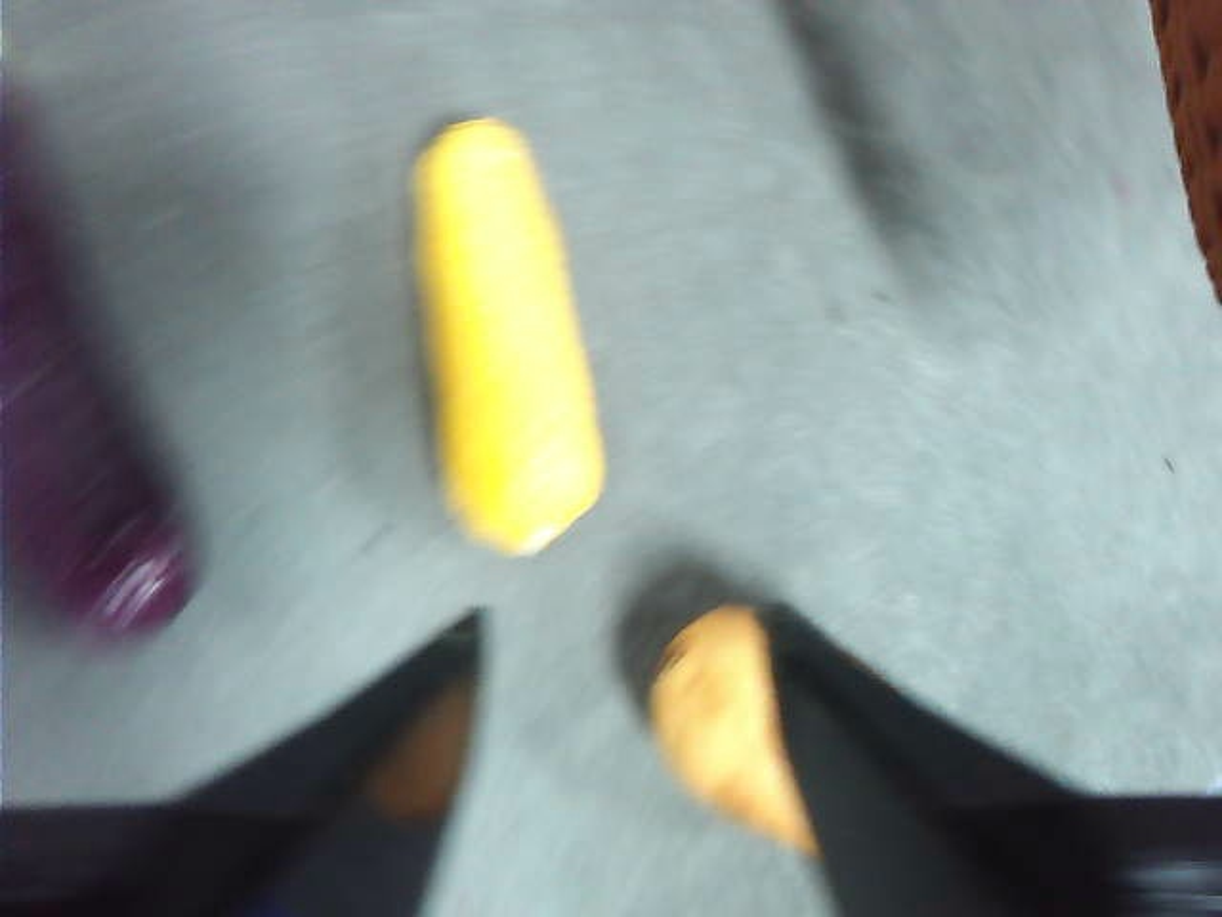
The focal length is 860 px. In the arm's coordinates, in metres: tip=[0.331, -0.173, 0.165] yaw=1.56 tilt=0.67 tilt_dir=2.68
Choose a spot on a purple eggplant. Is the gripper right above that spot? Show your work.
Purple eggplant: at (96, 533)
Where the gripper would land: (465, 654)
Gap right in the image: about -0.097 m
Gap up in the image: about 0.028 m
Image right, in the arm's axes = (cos(yaw), sin(yaw)) = (cos(1.56), sin(1.56)) = (0.011, 1.000)
Image up, in the arm's axes = (-sin(yaw), cos(yaw)) = (-1.000, 0.011)
Move = gap right * image right + gap up * image up = -0.097 * (0.011, 1.000) + 0.028 * (-1.000, 0.011) = (-0.029, -0.097) m
Goal = tip + move = (0.331, -0.173) + (-0.029, -0.097) = (0.302, -0.270) m
Length of the move = sqrt((-0.029)^2 + (-0.097)^2) = 0.101 m
Lined up (within 0.02 m)? 0.101 >= 0.02, so no
